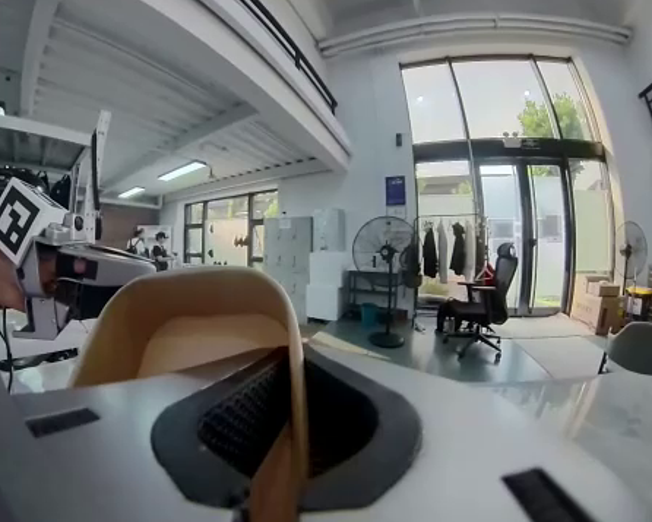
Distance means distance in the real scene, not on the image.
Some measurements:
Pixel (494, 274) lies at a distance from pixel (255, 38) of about 10.7 feet.
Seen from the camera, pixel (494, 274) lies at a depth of 7.6 feet.
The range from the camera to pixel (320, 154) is 9.1 feet.
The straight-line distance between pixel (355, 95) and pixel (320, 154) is 5.5 feet.
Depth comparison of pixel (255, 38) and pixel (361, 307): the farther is pixel (361, 307).
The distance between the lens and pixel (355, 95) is 10.9 feet.
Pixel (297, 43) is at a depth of 8.0 feet.
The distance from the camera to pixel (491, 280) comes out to 8.0 feet.
